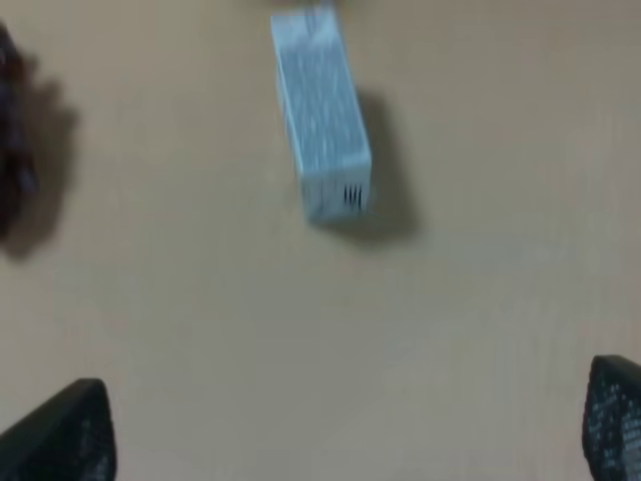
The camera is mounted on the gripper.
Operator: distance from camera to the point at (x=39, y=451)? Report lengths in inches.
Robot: 3.7in.
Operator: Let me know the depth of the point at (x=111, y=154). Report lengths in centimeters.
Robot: 41.9cm.
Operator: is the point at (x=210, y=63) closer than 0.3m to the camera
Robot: No.
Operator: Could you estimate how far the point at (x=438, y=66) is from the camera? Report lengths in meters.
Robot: 0.445m.
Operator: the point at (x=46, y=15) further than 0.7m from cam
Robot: No.
